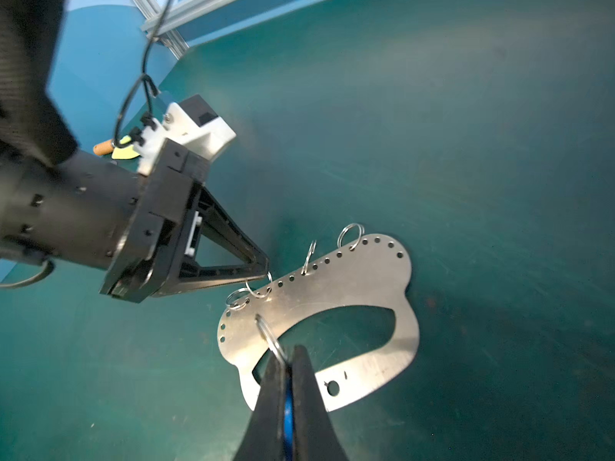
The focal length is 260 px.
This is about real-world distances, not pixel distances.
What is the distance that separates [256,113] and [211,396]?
1.009 feet

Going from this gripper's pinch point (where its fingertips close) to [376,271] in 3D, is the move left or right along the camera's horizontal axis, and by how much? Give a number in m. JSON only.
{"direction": "right", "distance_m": 0.057}

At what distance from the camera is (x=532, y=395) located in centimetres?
13.6

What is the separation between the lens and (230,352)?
0.662ft

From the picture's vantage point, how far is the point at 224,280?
17.3 cm

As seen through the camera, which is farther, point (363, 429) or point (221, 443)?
point (221, 443)

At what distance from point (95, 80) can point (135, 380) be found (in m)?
0.607

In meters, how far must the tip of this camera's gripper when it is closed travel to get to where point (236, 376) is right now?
0.118

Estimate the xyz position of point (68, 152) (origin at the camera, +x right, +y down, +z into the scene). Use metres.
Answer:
(-0.109, -0.033, 0.107)

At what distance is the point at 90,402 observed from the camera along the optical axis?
0.233 meters

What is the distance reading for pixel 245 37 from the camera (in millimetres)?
501

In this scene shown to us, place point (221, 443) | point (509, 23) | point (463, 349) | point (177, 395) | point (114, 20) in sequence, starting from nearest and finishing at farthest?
1. point (463, 349)
2. point (221, 443)
3. point (177, 395)
4. point (509, 23)
5. point (114, 20)

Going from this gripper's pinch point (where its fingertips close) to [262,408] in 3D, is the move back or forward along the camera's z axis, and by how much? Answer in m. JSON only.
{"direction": "back", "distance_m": 0.029}

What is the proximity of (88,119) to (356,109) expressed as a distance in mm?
590

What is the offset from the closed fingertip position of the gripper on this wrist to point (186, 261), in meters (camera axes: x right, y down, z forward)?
(-0.062, -0.026, 0.052)

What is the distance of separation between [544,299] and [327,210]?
0.141 metres

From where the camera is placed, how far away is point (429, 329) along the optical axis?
16.2 cm

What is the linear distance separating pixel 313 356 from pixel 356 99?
23.9 centimetres

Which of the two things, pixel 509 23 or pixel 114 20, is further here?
pixel 114 20

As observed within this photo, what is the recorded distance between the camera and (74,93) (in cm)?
48.5

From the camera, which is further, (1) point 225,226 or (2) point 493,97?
(2) point 493,97

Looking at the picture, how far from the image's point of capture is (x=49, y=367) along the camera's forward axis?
275 mm

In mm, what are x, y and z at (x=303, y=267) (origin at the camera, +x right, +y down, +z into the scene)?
(-4, 27, 210)

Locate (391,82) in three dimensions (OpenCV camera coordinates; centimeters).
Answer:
(8.7, -14.6, 27.0)

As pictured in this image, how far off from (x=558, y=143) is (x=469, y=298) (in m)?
0.116

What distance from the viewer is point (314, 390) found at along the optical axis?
7.5 cm

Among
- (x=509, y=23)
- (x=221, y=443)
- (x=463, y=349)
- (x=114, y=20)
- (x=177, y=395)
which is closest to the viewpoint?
(x=463, y=349)
